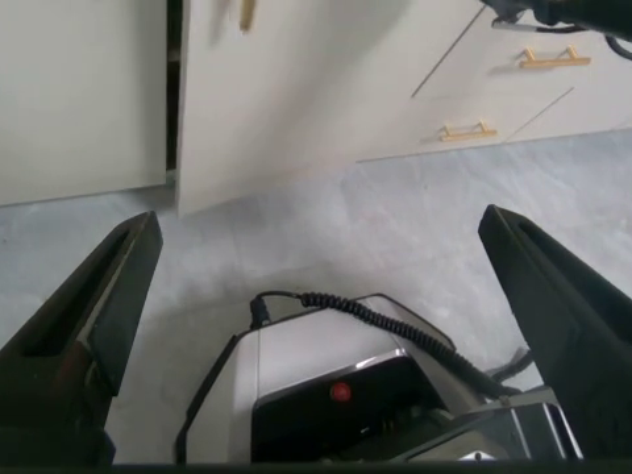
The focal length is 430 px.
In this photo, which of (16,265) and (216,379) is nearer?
(216,379)

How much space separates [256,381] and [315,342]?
3.89 inches

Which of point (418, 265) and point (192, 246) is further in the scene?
point (418, 265)

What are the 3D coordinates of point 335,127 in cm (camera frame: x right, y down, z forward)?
(3.0, -17.7, 70.5)

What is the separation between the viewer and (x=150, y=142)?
1.903 ft

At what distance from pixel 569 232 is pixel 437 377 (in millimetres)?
753

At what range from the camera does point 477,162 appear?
114.2 centimetres

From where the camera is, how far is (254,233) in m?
0.866

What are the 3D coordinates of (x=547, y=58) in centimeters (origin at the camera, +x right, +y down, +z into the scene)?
(36.9, -28.6, 71.3)

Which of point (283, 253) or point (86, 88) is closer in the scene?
point (86, 88)

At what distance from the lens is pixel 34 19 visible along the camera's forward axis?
355mm

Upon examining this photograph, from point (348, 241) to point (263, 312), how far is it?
35.6cm

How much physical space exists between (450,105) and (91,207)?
66.5 centimetres

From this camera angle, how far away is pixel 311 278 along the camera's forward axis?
87.8cm

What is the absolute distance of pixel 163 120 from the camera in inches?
21.41

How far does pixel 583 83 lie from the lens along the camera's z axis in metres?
0.857

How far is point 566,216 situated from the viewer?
3.892ft

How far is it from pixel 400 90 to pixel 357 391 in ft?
1.454

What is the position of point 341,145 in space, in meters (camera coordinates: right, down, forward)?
(0.045, -0.162, 0.776)

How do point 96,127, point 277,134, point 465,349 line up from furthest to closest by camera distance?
point 465,349, point 277,134, point 96,127

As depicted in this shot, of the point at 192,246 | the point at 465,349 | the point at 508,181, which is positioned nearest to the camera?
the point at 192,246

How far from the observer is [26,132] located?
0.479 m

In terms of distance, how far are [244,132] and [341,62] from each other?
16.8cm
